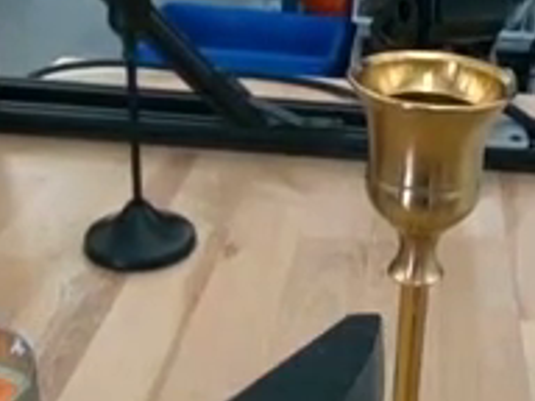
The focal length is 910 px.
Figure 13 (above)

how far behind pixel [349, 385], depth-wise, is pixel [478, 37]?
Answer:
~54.4 centimetres
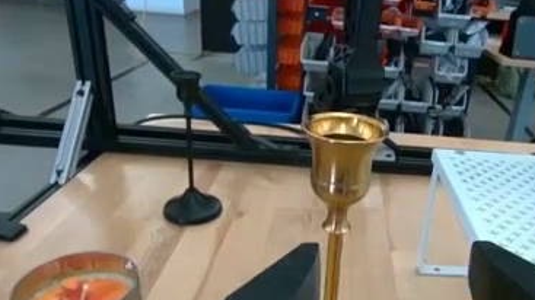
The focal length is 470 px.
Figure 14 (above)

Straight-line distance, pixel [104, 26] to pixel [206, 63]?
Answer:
~350.8 centimetres
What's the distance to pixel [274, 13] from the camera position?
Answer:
~263.7 centimetres
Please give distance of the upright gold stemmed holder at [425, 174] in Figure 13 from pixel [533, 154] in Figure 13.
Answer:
~54.8 centimetres
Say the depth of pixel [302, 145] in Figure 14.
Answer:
~75.9 centimetres
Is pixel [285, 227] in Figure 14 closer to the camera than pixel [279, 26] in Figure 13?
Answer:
yes
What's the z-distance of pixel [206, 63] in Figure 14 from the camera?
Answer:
~416.1 centimetres
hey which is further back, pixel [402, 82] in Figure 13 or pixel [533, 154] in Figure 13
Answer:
pixel [533, 154] in Figure 13
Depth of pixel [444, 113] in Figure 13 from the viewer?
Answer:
~16.4 centimetres
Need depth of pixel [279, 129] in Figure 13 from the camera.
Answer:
~71.7 centimetres
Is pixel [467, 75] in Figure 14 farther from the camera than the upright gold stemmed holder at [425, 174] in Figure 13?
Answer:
yes
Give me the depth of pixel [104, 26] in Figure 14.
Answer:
~70.8 centimetres
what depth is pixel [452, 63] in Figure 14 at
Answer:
~211.8 centimetres
